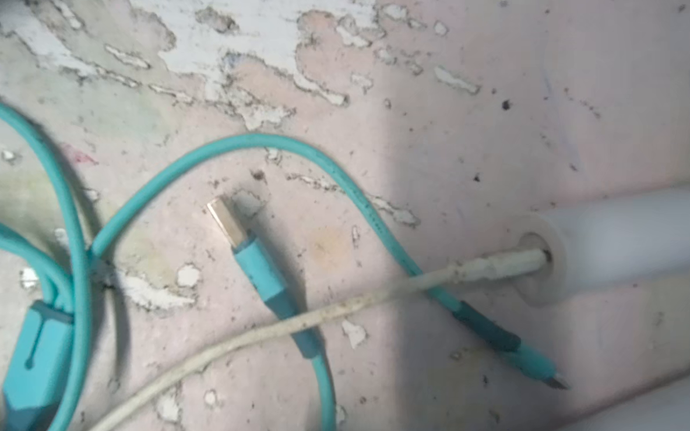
depth of point (442, 269)
12.7 centimeters
Tell me the distance from the viewpoint to point (211, 10).
11.5 centimeters
How far back from the lens is point (121, 48)?
10.5 centimeters
Please tell me the depth of point (462, 173) as seen from the camera.
13.7 centimeters
